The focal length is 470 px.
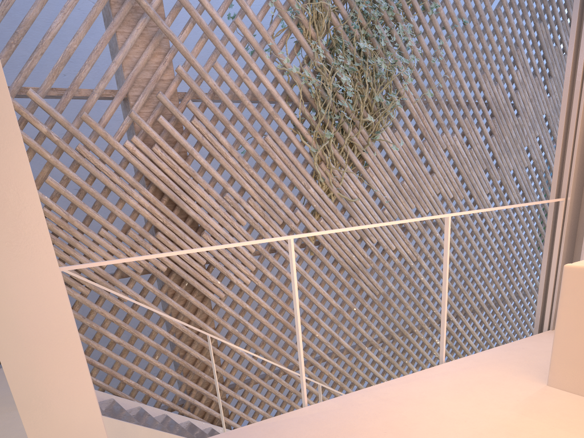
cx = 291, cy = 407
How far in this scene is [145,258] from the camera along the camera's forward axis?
1070 mm

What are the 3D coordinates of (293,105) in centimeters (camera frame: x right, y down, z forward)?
(1, -168, 261)

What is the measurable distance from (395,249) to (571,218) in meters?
1.73

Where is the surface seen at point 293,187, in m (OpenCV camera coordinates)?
(0.01, -1.29, 2.75)

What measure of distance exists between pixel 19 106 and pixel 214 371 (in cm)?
130

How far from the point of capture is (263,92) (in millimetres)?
3820

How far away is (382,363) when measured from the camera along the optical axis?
11.6 ft

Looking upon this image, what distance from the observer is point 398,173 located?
319 cm

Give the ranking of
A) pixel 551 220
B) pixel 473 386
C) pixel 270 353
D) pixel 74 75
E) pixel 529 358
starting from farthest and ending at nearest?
pixel 74 75, pixel 270 353, pixel 551 220, pixel 529 358, pixel 473 386

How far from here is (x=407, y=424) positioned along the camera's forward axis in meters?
1.25

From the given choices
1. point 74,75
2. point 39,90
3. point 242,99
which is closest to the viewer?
point 39,90

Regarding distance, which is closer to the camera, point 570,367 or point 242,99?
point 570,367

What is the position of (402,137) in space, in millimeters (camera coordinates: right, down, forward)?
(719, -1758, 3056)

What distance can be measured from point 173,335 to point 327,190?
50.6 inches

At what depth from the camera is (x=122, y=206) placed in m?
2.26

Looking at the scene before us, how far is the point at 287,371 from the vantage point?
3040 millimetres

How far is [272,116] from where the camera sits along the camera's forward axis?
98.6 inches

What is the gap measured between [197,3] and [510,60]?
7.56 ft

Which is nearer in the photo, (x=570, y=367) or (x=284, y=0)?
(x=570, y=367)

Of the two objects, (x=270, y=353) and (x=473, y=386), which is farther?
(x=270, y=353)

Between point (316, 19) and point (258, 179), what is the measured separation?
90 centimetres

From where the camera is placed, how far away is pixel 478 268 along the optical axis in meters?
3.89

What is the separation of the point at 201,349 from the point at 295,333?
24.5 inches
